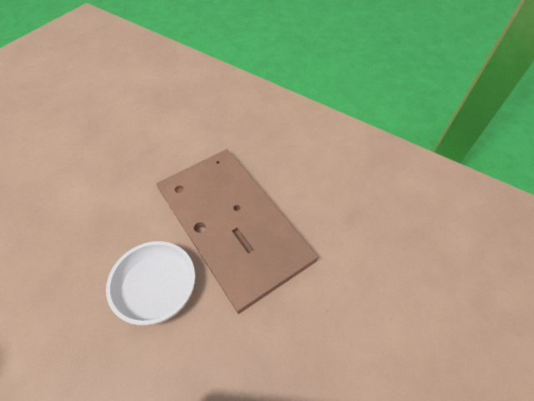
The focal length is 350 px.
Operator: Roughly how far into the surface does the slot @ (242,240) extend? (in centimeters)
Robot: 0.7 cm
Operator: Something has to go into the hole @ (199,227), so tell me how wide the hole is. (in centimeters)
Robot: 1.2 cm
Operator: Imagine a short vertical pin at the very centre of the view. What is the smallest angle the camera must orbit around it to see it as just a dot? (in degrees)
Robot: 34 degrees
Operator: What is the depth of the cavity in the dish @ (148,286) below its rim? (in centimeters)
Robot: 1.3 cm
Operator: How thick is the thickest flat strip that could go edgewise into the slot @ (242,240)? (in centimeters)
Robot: 0.7 cm
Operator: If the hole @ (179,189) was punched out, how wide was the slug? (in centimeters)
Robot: 1.0 cm
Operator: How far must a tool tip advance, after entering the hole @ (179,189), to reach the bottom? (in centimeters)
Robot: 0.5 cm
